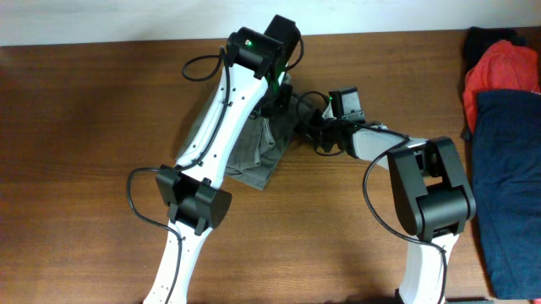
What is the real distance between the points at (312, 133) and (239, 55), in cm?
37.7
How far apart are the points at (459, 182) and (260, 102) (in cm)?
35.0
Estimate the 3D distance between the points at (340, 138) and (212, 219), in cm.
33.1
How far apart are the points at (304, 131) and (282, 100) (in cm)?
17.3
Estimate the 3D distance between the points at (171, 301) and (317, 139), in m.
0.47
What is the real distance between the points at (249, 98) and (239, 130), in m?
0.05
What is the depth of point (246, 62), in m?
0.56
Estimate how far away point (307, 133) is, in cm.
89.2
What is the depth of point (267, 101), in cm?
69.7
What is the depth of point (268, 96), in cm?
67.8
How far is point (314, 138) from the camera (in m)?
0.90
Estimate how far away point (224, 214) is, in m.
0.62
